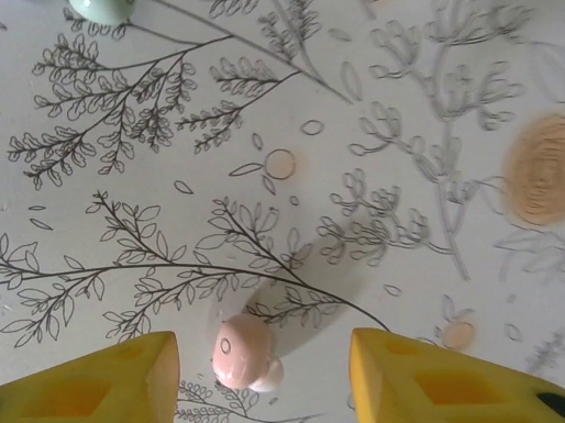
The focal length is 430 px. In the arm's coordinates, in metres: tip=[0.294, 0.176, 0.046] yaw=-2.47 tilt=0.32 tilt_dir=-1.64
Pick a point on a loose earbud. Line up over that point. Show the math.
Loose earbud: at (244, 354)
Spot straight below the gripper: (237, 285)
Error right in the image ≈ 0.000 m
Error up in the image ≈ -0.016 m
Image right, in the arm's axes = (cos(yaw), sin(yaw)) = (cos(-2.47), sin(-2.47)) = (-0.783, -0.622)
Image up, in the arm's axes = (-sin(yaw), cos(yaw)) = (0.622, -0.783)
Move = error right × image right + error up × image up = 0.000 × (-0.783, -0.622) + (-0.016) × (0.622, -0.783) = (-0.010, 0.013) m
Target = tip + move = (0.294, 0.176) + (-0.010, 0.013) = (0.284, 0.189) m
Length of the move = √((-0.010)² + 0.013²) = 0.016 m
Lined up before the move (within 0.02 m)? 0.016 < 0.02, so yes
